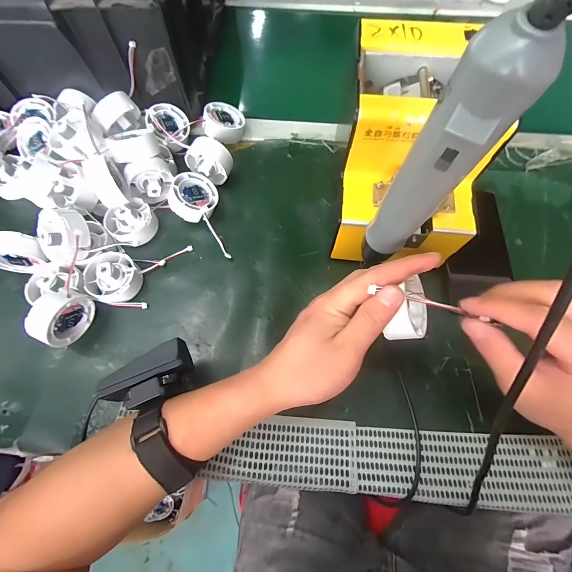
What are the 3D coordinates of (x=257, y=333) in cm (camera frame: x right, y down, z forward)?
(-3.0, 5.0, 31.1)

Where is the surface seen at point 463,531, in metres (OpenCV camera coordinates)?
(0.221, 0.307, 0.379)

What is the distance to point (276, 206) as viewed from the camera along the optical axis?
0.371 metres

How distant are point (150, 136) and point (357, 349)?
332mm

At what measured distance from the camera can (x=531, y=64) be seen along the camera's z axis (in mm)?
103

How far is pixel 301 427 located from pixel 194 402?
11.0 cm

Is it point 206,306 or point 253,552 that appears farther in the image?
point 253,552

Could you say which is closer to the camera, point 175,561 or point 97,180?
point 97,180

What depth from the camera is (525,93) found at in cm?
11.2

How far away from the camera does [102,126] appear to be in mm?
359

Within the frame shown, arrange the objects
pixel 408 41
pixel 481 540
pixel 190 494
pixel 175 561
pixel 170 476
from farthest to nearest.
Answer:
pixel 175 561 → pixel 190 494 → pixel 481 540 → pixel 408 41 → pixel 170 476

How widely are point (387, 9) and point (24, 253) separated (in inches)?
27.99

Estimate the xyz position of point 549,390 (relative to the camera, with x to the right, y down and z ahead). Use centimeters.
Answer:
(17.5, 7.0, 20.3)

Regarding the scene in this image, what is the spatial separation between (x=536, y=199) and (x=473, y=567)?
452mm

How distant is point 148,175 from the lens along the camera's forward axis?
13.89 inches

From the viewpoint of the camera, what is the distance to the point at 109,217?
35.2 cm

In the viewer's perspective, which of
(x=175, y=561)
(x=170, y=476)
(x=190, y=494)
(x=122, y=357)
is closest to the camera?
(x=170, y=476)

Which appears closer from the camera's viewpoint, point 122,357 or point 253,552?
point 122,357

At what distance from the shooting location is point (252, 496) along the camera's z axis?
0.446 metres

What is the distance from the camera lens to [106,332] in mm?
322

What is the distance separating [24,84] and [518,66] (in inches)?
21.05

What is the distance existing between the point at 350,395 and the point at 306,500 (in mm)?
212

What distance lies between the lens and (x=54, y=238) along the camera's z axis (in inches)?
11.67
